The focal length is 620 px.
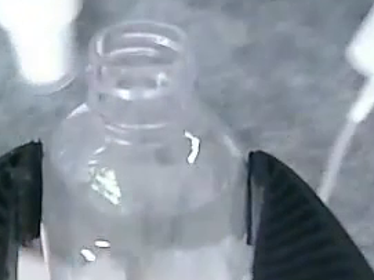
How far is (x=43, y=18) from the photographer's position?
15.8 centimetres

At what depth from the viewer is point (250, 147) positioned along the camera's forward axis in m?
0.213

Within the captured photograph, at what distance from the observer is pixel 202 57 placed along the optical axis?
0.621ft

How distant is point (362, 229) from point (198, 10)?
10.9 centimetres

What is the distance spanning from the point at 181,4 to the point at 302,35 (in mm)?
37

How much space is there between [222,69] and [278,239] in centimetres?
9.1

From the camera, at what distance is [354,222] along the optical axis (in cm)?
23.4

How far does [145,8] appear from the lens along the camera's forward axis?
0.179m

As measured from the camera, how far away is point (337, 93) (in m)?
0.196

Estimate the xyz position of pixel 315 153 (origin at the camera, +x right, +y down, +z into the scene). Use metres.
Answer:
(0.043, 0.004, 0.213)

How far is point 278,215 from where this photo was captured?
11.5 cm

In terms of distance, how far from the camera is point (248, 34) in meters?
0.183

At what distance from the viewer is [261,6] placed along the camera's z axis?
0.177 meters

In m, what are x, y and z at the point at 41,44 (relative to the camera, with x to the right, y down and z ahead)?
(-0.040, -0.026, 0.166)

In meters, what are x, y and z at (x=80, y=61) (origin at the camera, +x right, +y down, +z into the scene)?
(-0.033, -0.025, 0.192)
